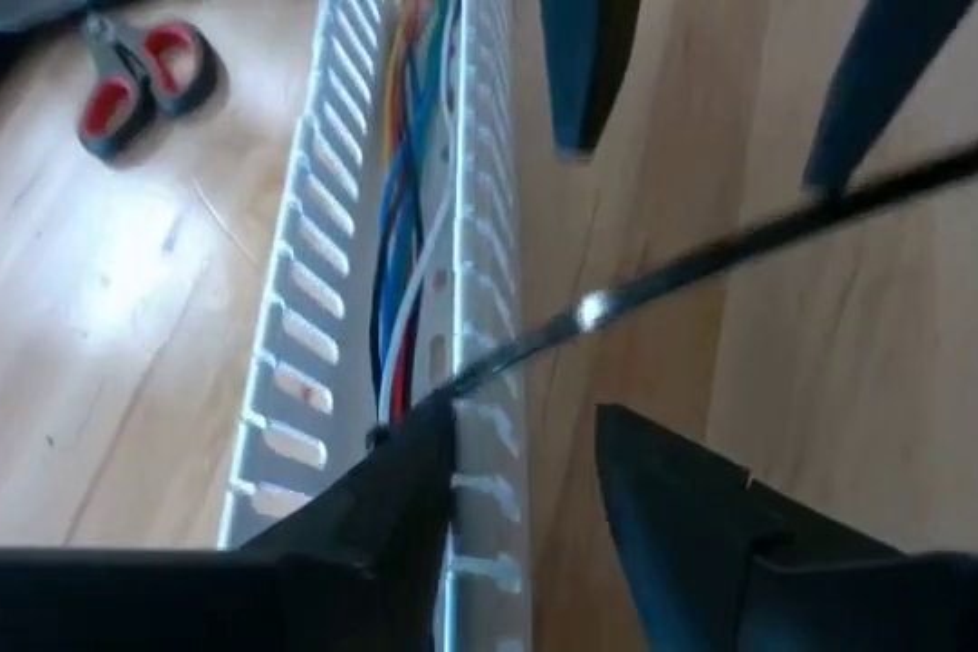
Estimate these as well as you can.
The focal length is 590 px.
how far to the white slotted duct at <308, 404> from the fingertips
Reply in plain English.
=> The distance separating the white slotted duct at <308, 404> from the fingertips is 6.4 centimeters.
